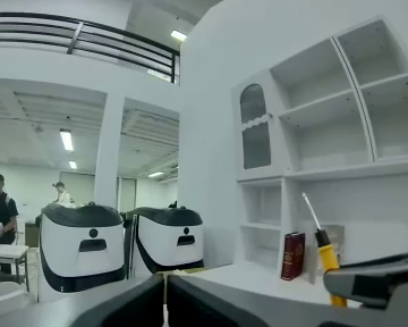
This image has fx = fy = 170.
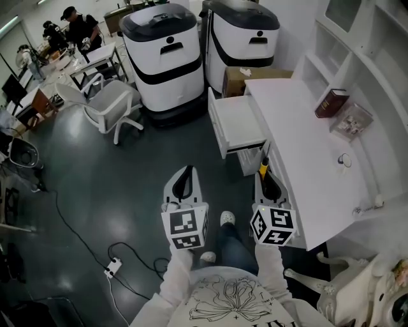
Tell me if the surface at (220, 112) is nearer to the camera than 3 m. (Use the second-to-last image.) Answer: yes
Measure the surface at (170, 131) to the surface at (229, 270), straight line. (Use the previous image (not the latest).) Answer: It comes to 3.08 m.
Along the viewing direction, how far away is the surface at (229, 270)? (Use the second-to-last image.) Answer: The camera is 0.84 m from the surface at (229, 270).
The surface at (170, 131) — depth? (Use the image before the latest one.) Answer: Somewhere near 3.53 m.
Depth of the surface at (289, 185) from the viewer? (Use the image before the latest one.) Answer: It's roughly 0.88 m from the lens.
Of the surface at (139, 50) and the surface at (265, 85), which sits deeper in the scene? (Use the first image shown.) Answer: The surface at (139, 50) is the more distant one.
